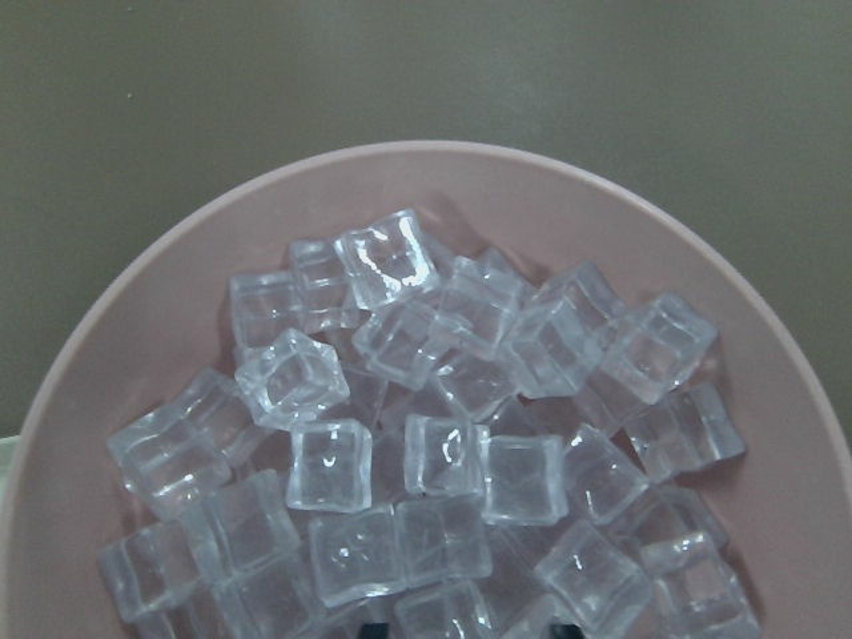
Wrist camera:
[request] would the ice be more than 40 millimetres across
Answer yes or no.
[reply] no
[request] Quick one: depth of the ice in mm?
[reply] 181 millimetres
